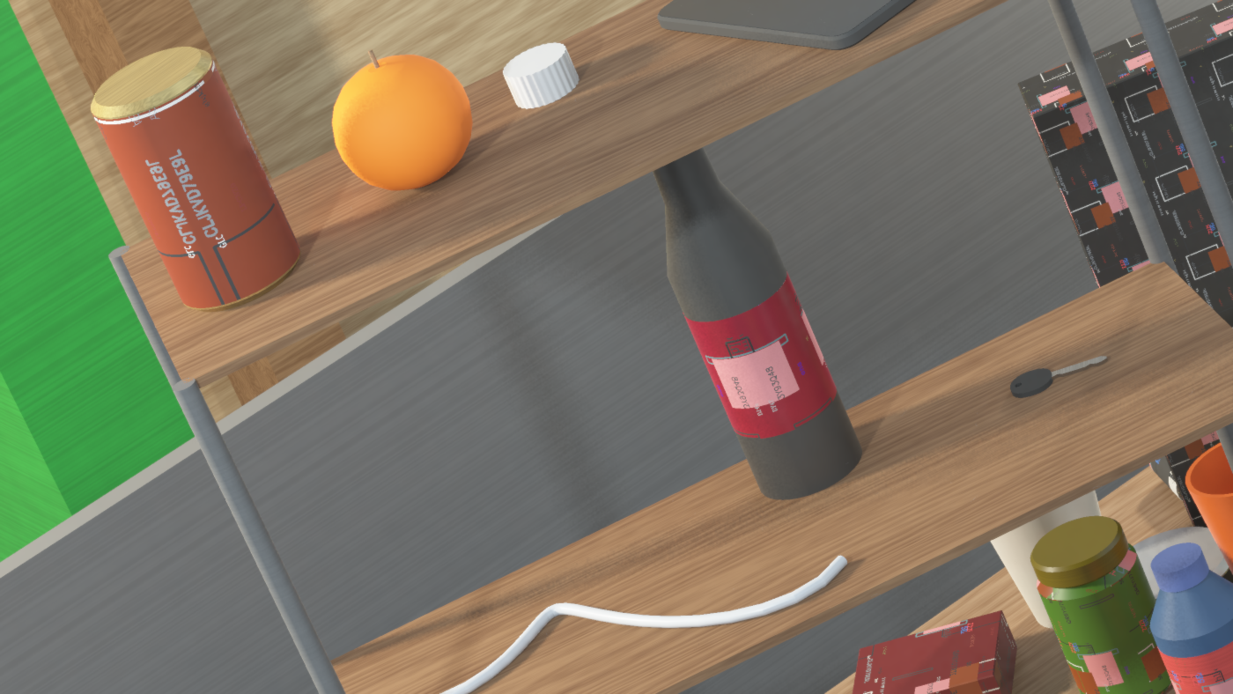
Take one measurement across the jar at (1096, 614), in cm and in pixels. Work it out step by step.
Physical span ≈ 6.1 cm
Edges: (1055, 631), (1152, 592)
Span in the image = √((1152 − 1055)² + (631 − 592)²) = 105 px
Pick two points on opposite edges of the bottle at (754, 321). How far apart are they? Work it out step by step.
Physical span ≈ 5.9 cm
Edges: (698, 346), (800, 302)
Span in the image = √((800 − 698)² + (346 − 302)²) = 111 px
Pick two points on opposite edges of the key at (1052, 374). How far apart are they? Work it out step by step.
Physical span ≈ 5.0 cm
Edges: (1011, 391), (1097, 356)
Span in the image = √((1097 − 1011)² + (391 − 356)²) = 93 px
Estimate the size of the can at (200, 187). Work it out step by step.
Physical span ≈ 13.4 cm
Edges: (139, 59), (254, 300)
Span in the image = √((254 − 139)² + (300 − 59)²) = 267 px
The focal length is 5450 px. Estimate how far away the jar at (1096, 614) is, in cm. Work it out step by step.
Distance from the camera = focal length × physical span / span in the image = 5450 × 6.1 / 105 = 316.6 cm
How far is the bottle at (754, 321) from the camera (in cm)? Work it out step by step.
Distance from the camera = focal length × physical span / span in the image = 5450 × 5.9 / 111 = 289.7 cm
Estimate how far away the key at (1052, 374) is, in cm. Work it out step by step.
Distance from the camera = focal length × physical span / span in the image = 5450 × 5.0 / 93 = 293.0 cm
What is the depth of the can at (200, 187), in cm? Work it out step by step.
Distance from the camera = focal length × physical span / span in the image = 5450 × 13.4 / 267 = 273.5 cm
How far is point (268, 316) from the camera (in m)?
2.727
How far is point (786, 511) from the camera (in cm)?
293.6
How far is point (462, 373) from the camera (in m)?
3.491
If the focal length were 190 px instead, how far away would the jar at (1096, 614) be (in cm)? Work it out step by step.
Distance from the camera = focal length × physical span / span in the image = 190 × 6.1 / 105 = 11.0 cm
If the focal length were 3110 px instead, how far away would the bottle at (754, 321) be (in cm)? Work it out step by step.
Distance from the camera = focal length × physical span / span in the image = 3110 × 5.9 / 111 = 165.3 cm
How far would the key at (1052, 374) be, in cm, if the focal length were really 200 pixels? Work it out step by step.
Distance from the camera = focal length × physical span / span in the image = 200 × 5.0 / 93 = 10.8 cm
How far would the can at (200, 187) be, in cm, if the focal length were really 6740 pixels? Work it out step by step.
Distance from the camera = focal length × physical span / span in the image = 6740 × 13.4 / 267 = 338.3 cm
